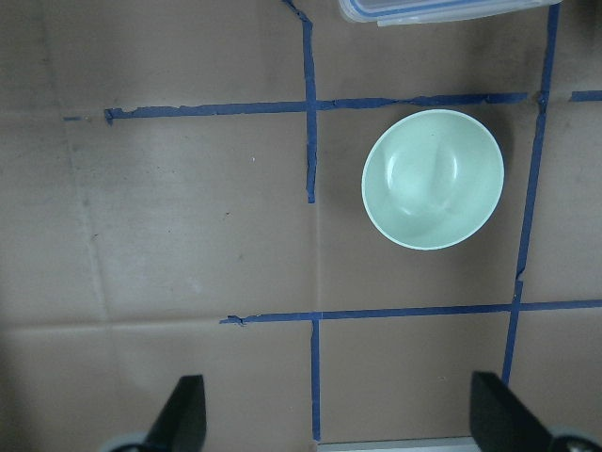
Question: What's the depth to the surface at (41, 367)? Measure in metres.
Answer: 0.524 m.

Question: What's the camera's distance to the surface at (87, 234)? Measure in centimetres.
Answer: 47.3 cm.

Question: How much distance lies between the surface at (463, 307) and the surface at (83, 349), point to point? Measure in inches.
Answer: 17.9 in.

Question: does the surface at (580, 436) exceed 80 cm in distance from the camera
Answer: No.

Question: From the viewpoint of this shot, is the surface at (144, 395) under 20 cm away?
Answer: No.

